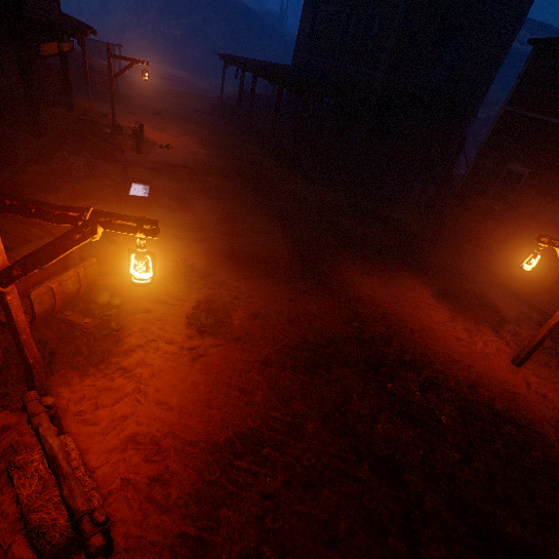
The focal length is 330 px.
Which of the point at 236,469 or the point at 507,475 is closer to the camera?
the point at 236,469

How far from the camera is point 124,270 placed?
24.7ft

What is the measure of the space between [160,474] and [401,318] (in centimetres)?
652

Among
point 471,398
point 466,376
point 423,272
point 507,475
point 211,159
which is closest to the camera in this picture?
point 507,475

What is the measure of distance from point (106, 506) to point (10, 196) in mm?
3474

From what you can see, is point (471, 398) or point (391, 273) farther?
point (391, 273)

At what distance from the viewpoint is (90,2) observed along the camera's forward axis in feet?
187

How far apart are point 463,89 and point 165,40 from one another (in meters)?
48.1

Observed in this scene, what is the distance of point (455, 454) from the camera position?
534 centimetres

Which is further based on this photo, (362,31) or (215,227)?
(362,31)

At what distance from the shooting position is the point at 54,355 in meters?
5.26

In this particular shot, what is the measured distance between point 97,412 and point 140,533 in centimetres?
175

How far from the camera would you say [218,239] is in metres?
9.69

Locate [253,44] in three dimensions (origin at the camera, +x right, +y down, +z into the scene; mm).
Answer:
(-3915, -36087, 53013)

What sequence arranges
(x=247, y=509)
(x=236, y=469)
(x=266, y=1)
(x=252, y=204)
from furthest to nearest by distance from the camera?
(x=266, y=1)
(x=252, y=204)
(x=236, y=469)
(x=247, y=509)

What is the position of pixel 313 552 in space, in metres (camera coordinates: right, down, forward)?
(0.41, 3.30, 3.77)

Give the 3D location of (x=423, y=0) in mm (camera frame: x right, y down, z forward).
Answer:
(6507, -12562, 15533)

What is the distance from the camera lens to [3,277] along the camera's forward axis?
3237 millimetres

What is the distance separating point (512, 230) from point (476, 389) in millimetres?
7721

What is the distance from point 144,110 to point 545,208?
71.8 feet

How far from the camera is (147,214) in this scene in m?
9.99

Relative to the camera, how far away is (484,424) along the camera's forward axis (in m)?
6.02

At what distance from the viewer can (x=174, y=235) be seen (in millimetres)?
9344
